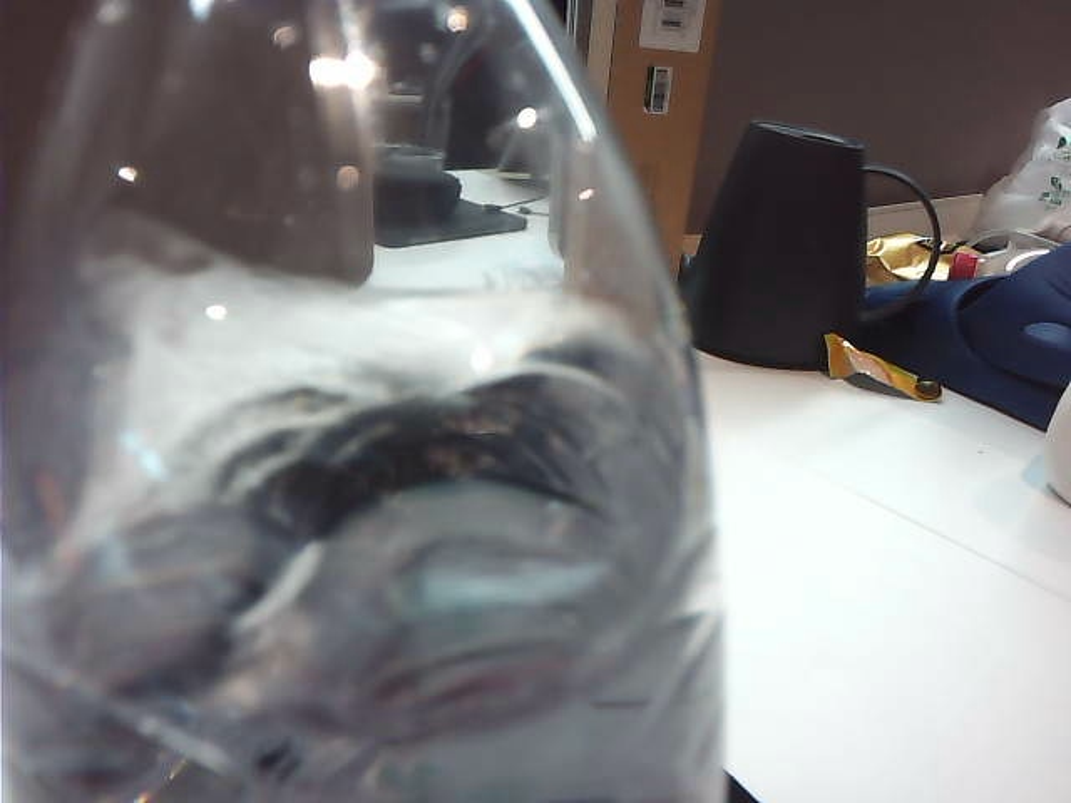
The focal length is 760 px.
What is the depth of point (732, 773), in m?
0.250
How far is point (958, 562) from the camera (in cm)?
36.6
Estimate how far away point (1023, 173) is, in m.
1.064
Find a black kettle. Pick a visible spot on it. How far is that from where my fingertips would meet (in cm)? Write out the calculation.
Where the fingertips would meet: at (475, 707), depth ≈ 9.5 cm
Black kettle: at (775, 280), depth ≈ 57.2 cm
Ahead = object depth - fingertip depth = 57.2 - 9.5 = 47.7 cm
Right of the fingertips ≈ 17.9 cm
Down from the fingertips ≈ -13.1 cm
Straight-line distance = √(ahead² + right² + down²) = √(47.7² + 17.9² + (-13.1)²) = 52.6 cm
